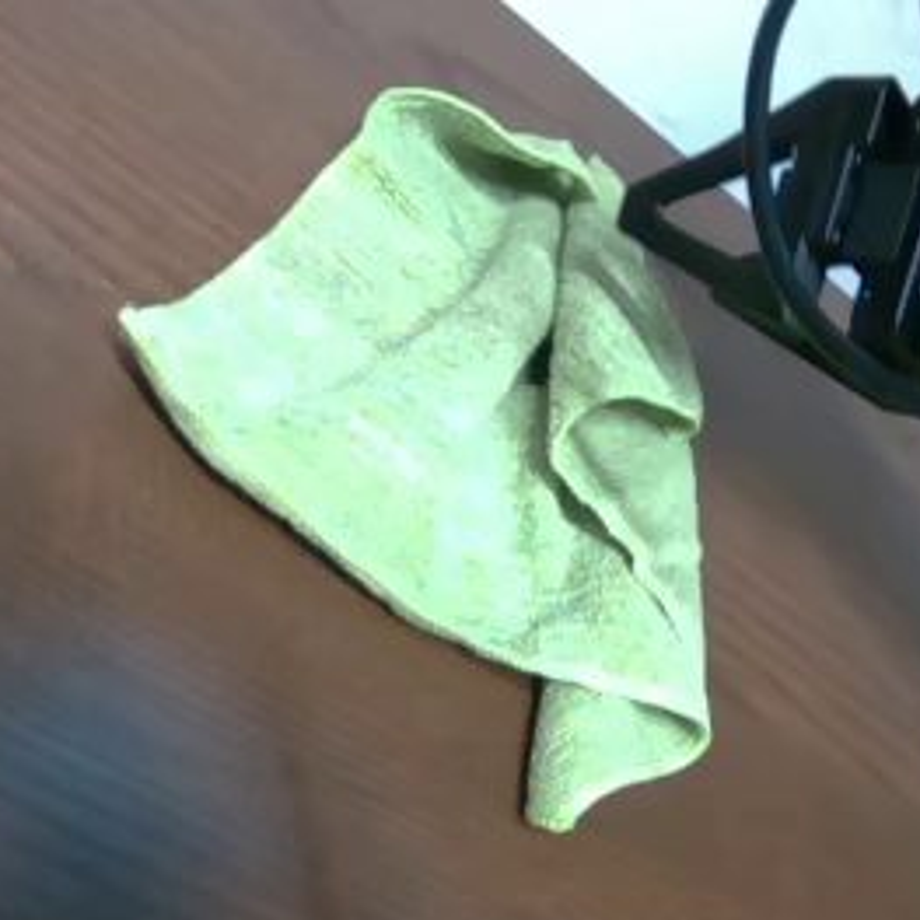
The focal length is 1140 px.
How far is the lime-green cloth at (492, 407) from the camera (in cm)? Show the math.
Real size ≈ 18.8 cm
Endpoints: (302, 198), (702, 638)
Size in pixels = √((702 - 302)² + (638 - 198)²) = 595 px
Depth = focal length × real size / size in pixels = 1140 × 18.8 / 595 = 36.0 cm
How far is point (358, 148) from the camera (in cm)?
37.9
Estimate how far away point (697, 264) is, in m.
0.321
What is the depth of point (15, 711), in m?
0.236
